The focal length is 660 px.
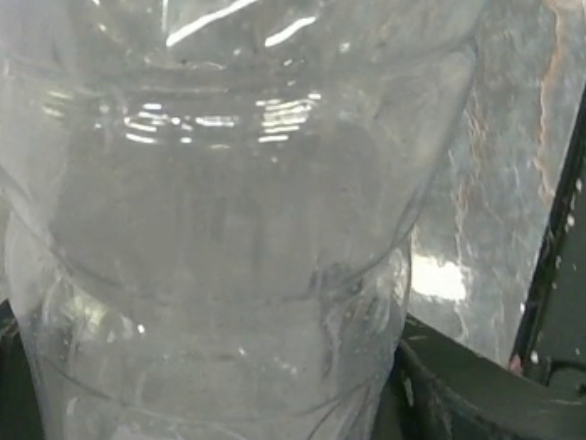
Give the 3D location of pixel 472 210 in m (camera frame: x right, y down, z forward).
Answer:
(0.098, -0.006, 0.377)

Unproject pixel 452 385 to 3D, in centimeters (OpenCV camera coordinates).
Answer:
(1.9, 2.0, 8.4)

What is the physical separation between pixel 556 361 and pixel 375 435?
0.995 ft

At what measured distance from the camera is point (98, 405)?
0.092m

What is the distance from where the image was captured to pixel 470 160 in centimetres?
37.4

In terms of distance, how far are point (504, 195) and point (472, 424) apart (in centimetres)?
31.3

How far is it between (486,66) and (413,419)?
30.7 cm

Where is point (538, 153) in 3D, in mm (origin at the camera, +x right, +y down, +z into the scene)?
(129, -36, 365)

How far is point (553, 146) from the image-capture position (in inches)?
14.25

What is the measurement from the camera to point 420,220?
15.09 inches

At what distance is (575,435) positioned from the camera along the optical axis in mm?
69

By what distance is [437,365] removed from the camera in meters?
0.091

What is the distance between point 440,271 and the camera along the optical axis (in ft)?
1.264

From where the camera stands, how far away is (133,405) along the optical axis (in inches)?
3.52

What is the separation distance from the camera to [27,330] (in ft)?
0.324
